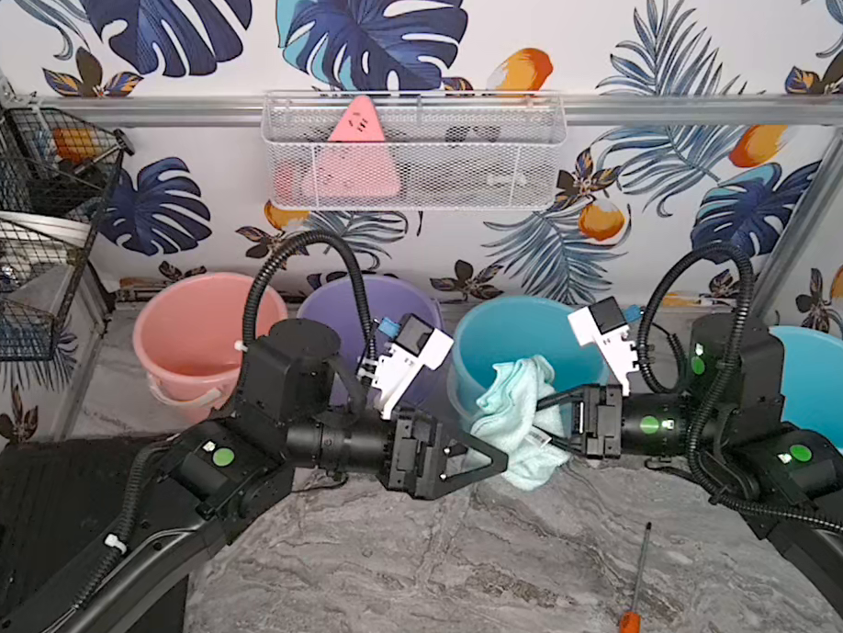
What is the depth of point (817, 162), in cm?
103.1
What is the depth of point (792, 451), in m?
0.525
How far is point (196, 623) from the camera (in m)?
0.887
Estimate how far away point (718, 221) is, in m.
1.130
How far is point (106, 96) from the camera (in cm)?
95.1
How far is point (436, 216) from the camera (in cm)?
112.3
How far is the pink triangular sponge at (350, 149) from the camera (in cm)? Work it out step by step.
Endpoints: (350, 101), (350, 197)
Real span ≈ 12.4 cm
Span in pixels = 197 - 101 = 96 px
Focal length ≈ 690 px
Depth = focal length · real span / span in pixels = 690 · 12.4 / 96 = 89.1 cm
